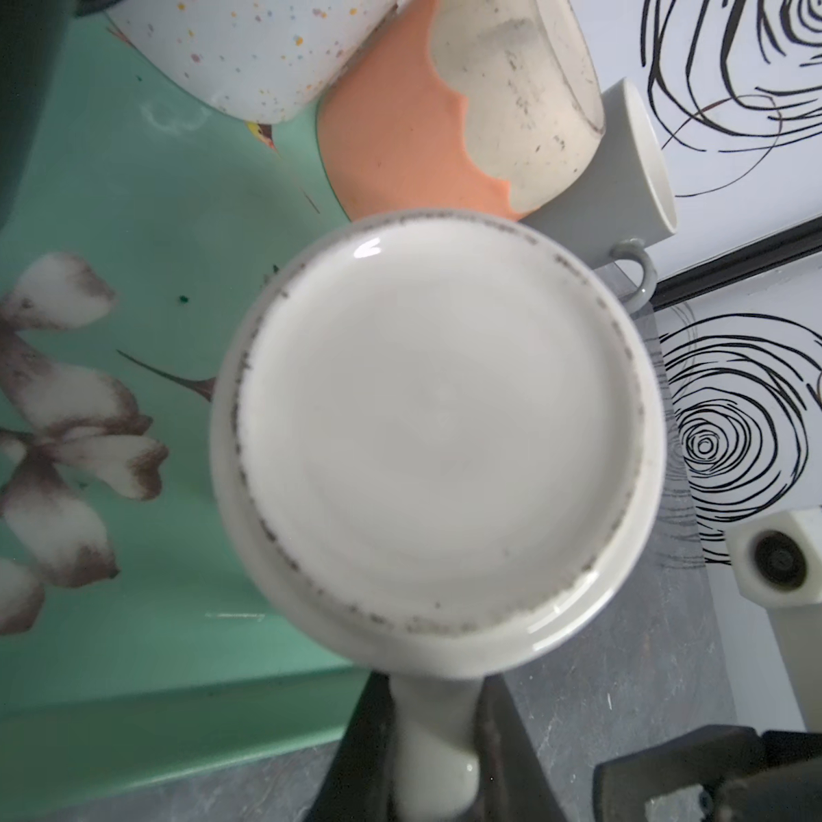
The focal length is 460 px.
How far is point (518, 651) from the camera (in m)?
0.066
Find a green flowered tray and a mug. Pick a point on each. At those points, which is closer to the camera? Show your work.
Green flowered tray: at (40, 649), depth ≈ 9.7 cm
Mug: at (438, 443), depth ≈ 7.7 cm
Comparison: 7.7 < 9.7
Closer to the camera: mug
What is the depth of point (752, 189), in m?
0.508
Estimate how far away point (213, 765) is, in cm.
10.4
